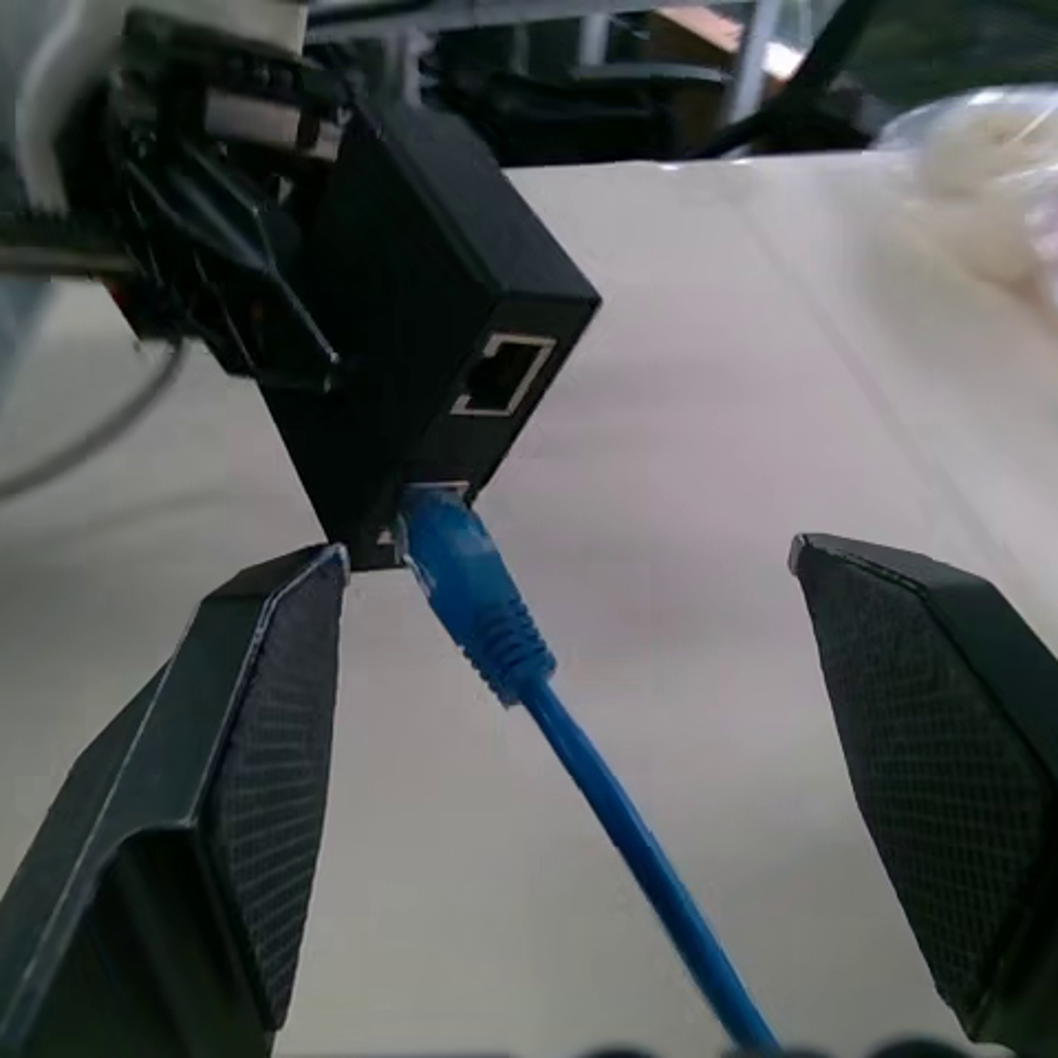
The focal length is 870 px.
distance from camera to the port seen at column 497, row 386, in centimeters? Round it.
It's about 12 centimeters away.
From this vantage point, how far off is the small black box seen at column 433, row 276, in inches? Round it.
5 inches from the camera.
